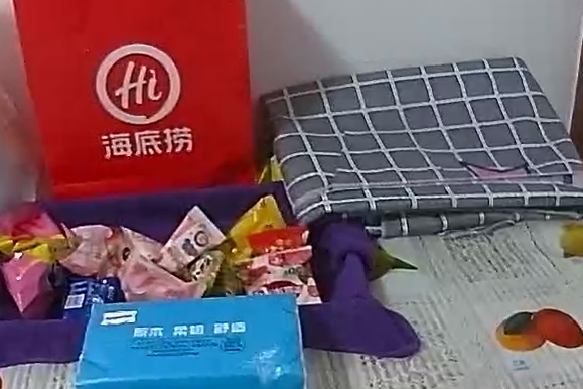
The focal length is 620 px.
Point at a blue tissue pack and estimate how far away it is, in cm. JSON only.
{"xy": [194, 368], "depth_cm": 39.5}
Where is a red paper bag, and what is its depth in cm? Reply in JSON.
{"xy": [139, 45], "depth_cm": 56.7}
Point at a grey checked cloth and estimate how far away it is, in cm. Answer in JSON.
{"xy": [452, 145], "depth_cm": 68.7}
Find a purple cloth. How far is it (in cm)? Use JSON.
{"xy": [351, 322], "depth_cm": 48.3}
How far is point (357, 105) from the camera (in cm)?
71.9
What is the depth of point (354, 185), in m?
0.605
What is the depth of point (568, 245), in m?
0.608
